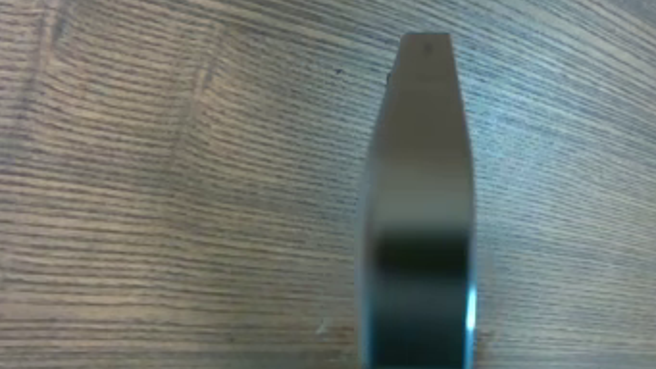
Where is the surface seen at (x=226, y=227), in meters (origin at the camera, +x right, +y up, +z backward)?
(-0.030, -0.013, -0.195)

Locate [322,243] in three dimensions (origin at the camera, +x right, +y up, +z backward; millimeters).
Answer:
(-1, -20, -211)

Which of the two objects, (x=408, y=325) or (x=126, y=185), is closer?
(x=408, y=325)

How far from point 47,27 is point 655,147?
9.28 inches

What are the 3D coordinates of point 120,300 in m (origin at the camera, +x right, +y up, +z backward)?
(-0.060, -0.034, -0.191)

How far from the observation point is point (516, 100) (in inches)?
8.58

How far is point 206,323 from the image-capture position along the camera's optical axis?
0.206m

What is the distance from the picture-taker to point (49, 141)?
6.50 inches

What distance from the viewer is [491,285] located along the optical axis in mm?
255

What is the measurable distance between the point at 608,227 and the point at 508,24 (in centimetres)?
12.2

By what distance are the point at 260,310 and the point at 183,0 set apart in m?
0.102

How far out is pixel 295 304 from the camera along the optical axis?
0.713 ft

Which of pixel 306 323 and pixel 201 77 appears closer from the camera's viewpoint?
pixel 201 77

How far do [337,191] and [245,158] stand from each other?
3.3 centimetres

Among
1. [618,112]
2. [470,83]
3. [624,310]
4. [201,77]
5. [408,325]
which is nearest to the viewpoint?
[408,325]

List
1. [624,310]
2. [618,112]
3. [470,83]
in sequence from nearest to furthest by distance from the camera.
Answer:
1. [470,83]
2. [618,112]
3. [624,310]

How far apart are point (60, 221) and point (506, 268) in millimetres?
167

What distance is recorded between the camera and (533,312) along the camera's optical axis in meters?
0.275

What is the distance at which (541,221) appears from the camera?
25.1 centimetres

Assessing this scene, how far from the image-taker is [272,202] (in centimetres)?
19.7

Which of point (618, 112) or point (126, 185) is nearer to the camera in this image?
point (126, 185)

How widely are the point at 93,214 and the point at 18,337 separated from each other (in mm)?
41

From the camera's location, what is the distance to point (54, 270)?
180mm
